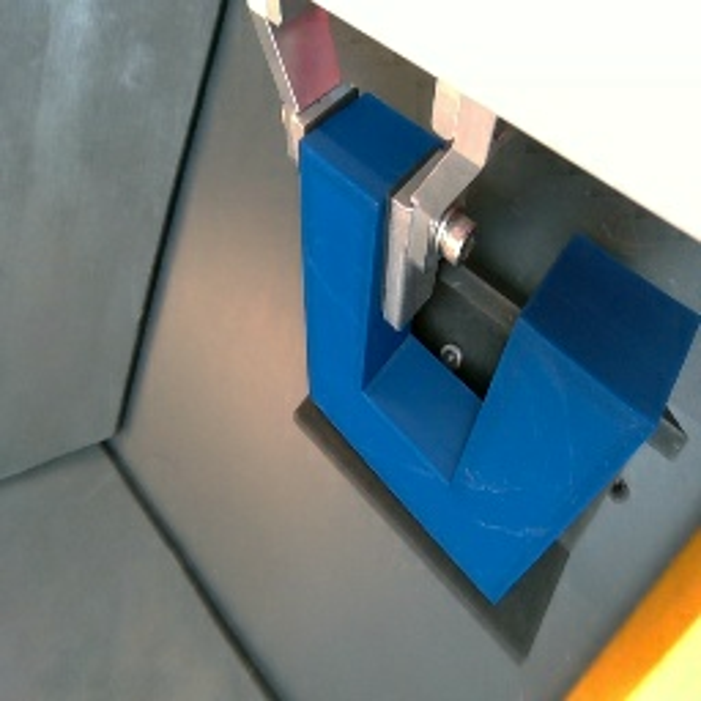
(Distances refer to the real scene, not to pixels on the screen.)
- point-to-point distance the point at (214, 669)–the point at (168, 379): 147 millimetres
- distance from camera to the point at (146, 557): 301 millimetres
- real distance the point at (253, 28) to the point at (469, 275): 179 millimetres
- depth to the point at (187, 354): 288 millimetres
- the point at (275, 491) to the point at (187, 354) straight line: 94 millimetres
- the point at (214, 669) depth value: 271 millimetres
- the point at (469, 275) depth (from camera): 145 millimetres
